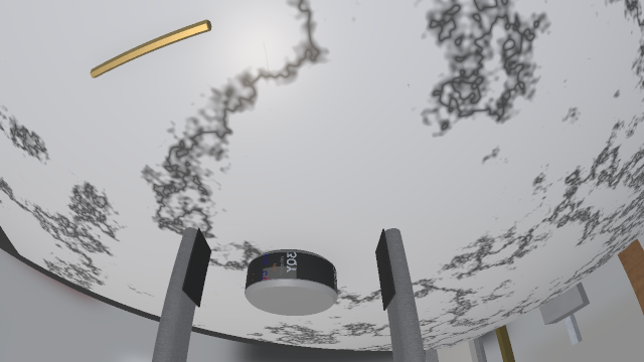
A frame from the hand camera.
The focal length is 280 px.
| depth of the can at pixel column 291, row 283 (centimeters) | 21.1 |
| viewer distance to the spot at column 324, row 278 (centimeters) | 22.5 |
| the spot at column 474, row 239 camera distance (centimeters) | 24.1 |
| nearest to cam (the spot at column 407, row 112|the spot at column 284, row 274) | spot at column 407, row 112 |
